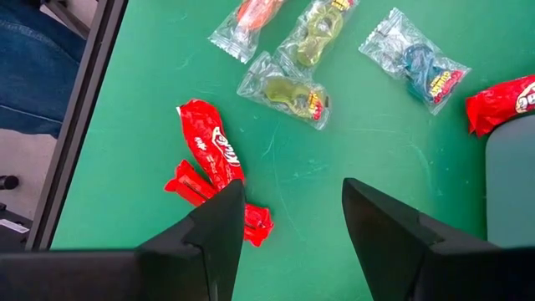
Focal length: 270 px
hmm, the long red candy wrapper at (x=209, y=145)... left of my hand or right?
left
how far do I still have to push forward to be even with the long red candy wrapper at (x=209, y=145)
No need to be exact.
9 centimetres
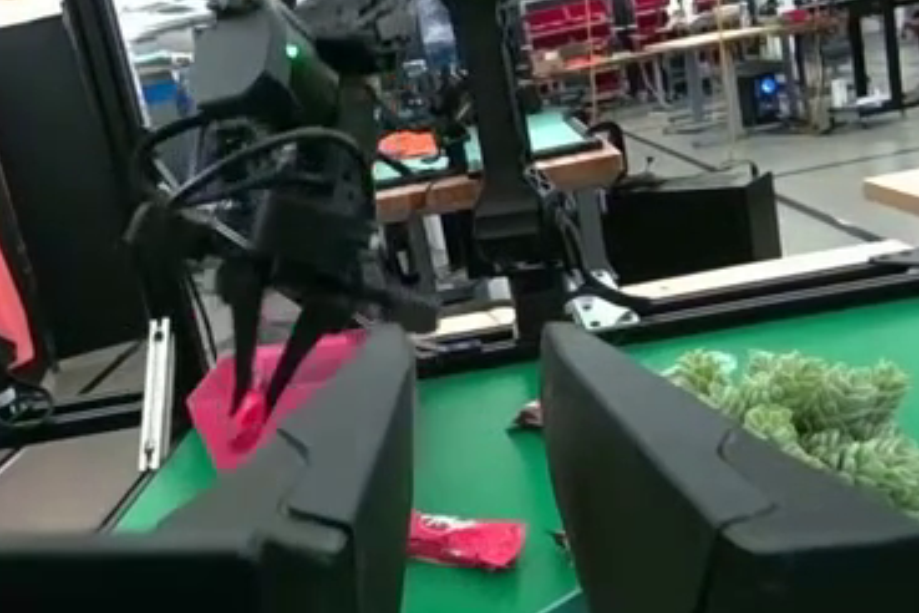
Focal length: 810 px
hmm, the green spiky plant... left of my hand or right?
right
how far do I still have to push forward to be even with the green spiky plant
No need to be exact.
17 centimetres
